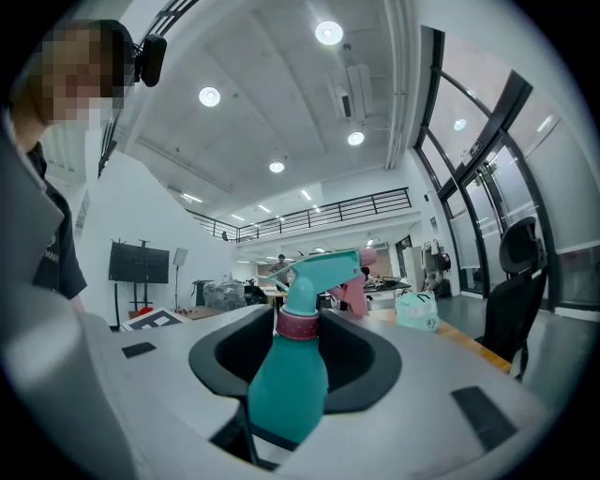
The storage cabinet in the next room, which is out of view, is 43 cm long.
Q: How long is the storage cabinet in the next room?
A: The storage cabinet in the next room is 43 cm long.
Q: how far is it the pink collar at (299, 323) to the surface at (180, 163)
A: Around 555 centimetres.
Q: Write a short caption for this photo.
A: Gripper holding a spray bottle indoors
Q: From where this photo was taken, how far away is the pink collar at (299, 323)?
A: Around 9 centimetres.
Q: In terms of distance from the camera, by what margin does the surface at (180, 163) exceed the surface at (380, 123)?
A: Around 50 centimetres.
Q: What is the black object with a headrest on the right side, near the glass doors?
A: It is an office chair.
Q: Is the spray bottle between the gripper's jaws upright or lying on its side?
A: Upright
